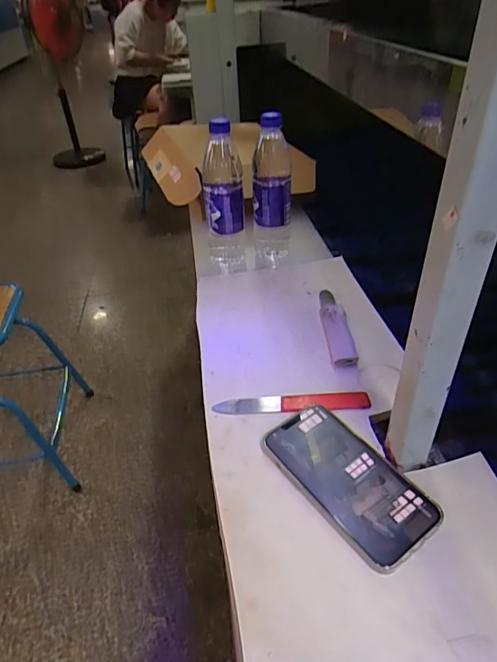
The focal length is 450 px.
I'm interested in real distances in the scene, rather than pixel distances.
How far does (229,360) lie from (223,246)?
281mm

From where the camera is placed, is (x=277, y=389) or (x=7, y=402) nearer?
(x=277, y=389)

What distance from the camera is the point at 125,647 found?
94.2cm

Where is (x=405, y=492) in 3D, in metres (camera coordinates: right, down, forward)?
(0.137, 0.141, 0.395)

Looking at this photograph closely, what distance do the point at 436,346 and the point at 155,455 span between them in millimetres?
1122

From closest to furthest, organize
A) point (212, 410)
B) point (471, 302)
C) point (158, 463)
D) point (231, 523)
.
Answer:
point (471, 302) < point (231, 523) < point (212, 410) < point (158, 463)

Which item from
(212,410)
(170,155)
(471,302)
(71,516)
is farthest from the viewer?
(71,516)

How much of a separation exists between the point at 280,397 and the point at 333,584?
0.20m

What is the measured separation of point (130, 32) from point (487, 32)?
2323 millimetres

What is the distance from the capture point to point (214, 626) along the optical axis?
0.97 m

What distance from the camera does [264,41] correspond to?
115.2cm

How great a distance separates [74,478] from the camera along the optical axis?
48.87 inches

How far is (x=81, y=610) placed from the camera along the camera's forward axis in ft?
3.31

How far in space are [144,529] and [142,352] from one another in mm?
689

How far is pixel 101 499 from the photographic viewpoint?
47.45 inches

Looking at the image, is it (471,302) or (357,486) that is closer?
(471,302)

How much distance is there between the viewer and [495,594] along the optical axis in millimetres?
341

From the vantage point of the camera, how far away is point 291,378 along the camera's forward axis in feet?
1.71

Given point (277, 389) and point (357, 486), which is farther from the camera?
point (277, 389)

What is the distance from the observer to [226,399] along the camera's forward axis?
502mm

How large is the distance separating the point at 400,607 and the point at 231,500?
6.19 inches

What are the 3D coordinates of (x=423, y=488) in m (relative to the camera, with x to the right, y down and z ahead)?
(0.154, 0.140, 0.400)

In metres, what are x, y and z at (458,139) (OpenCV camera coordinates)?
(0.120, -0.110, 0.260)
